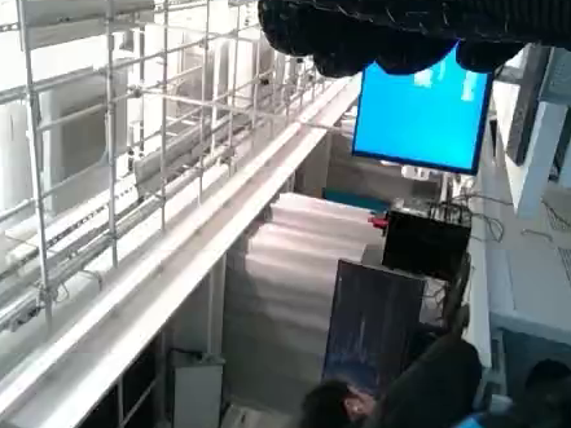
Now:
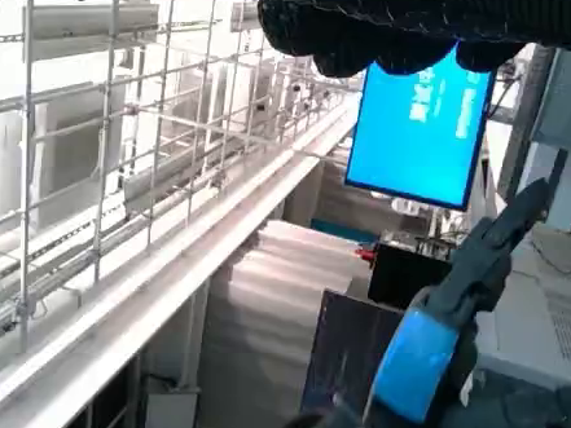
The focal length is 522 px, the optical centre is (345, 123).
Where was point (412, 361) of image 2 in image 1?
moved
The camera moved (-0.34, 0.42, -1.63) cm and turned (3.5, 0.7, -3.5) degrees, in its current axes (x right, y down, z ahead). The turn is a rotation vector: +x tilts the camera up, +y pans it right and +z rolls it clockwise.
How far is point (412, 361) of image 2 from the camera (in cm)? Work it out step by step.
Same point in image 1: it moved, so can't triangulate
Estimated depth ≈ 26.6 cm
